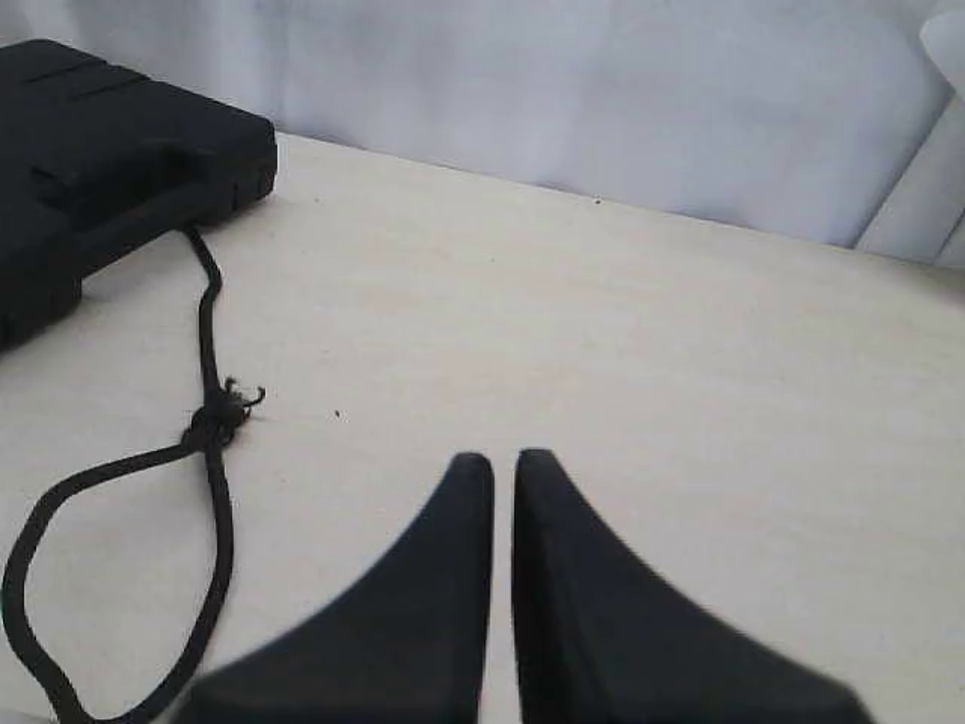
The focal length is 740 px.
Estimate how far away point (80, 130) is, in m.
0.462
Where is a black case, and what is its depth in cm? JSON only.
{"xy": [118, 157], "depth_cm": 44.3}
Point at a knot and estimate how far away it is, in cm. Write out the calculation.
Position in the image: (226, 411)
Edge pixels: (205, 401), (238, 427)
Apparent size = sqrt((238 - 205)^2 + (427 - 401)^2) = 42 px
Actual size ≈ 2.2 cm
Distance = focal length * actual size / apparent size = 740 * 2.2 / 42 = 38.8 cm
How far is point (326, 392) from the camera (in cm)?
41.3
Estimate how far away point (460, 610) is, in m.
0.071
